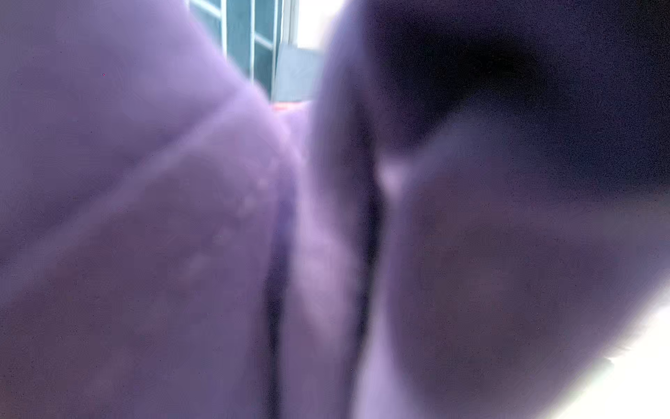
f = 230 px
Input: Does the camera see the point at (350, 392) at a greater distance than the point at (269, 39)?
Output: No.
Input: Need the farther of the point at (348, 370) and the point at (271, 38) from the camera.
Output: point at (271, 38)
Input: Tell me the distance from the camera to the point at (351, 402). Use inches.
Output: 2.4
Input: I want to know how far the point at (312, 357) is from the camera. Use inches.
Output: 2.4
